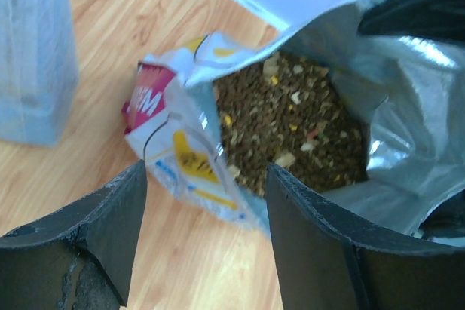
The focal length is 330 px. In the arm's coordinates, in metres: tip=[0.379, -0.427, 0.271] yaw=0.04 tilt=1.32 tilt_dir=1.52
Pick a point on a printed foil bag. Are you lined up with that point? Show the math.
Printed foil bag: at (411, 84)
Where the gripper would land if lowered vertically: (126, 232)
Gap right in the picture ≈ 0.162 m
Gap up in the picture ≈ 0.086 m
Picture right, in the arm's axes = (cos(yaw), sin(yaw)) = (cos(0.04), sin(0.04)) = (0.999, 0.040)
Picture up, in the arm's axes = (-sin(yaw), cos(yaw)) = (-0.040, 0.999)
Move = gap right × picture right + gap up × picture up = 0.162 × (0.999, 0.040) + 0.086 × (-0.040, 0.999) = (0.158, 0.092) m
Goal = tip + move = (0.379, -0.427) + (0.158, 0.092) = (0.537, -0.335) m
Length of the move = √(0.158² + 0.092²) = 0.183 m
Lined up (within 0.02 m)? 0.183 ≥ 0.02, so no
